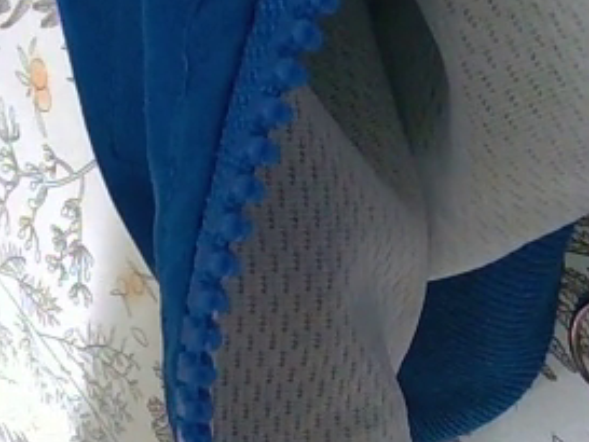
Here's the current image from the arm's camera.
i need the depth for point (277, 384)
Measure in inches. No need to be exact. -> It's 4 inches away.
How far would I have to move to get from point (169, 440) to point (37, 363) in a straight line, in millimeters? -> That's roughly 87 millimeters.
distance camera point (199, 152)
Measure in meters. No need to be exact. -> Roughly 0.07 meters from the viewpoint.
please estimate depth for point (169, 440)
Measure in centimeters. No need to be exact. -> 26 centimeters.
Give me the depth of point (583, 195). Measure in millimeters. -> Approximately 99 millimeters.
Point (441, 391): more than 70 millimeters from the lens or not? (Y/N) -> Y.
